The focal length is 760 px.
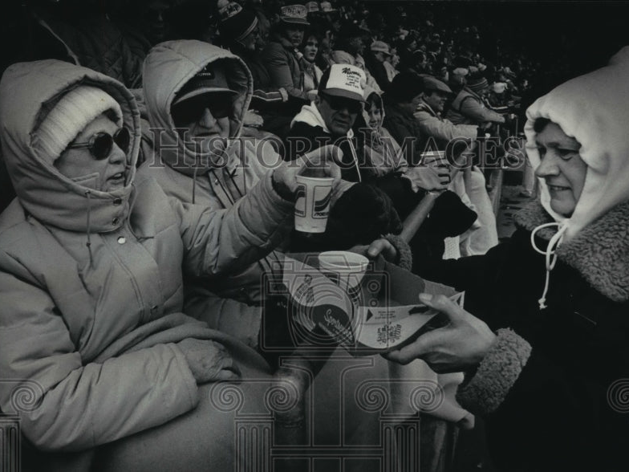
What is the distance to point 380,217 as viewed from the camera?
148 inches

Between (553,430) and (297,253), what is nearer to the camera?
(553,430)

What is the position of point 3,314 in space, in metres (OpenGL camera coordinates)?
(-1.19, -0.30, -2.94)

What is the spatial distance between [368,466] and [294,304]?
86cm

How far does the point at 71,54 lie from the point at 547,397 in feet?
7.92

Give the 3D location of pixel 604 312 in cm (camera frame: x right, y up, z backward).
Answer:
(109, -29, -284)

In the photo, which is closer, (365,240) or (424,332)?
(424,332)

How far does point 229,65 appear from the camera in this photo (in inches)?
141

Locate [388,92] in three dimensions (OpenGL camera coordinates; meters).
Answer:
(0.39, 0.75, -3.98)

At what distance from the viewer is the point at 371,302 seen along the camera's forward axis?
3.56 metres

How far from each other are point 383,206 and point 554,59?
111 cm

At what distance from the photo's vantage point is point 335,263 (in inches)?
140

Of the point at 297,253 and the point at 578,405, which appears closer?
the point at 578,405

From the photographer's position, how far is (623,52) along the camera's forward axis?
3214mm

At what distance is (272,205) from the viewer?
133 inches

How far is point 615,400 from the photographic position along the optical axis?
127 inches

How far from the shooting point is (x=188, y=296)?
3498mm

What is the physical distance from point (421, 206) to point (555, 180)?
96 cm

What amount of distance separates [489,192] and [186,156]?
61.8 inches

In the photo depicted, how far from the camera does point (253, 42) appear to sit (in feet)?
12.2

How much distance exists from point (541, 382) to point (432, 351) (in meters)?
0.43
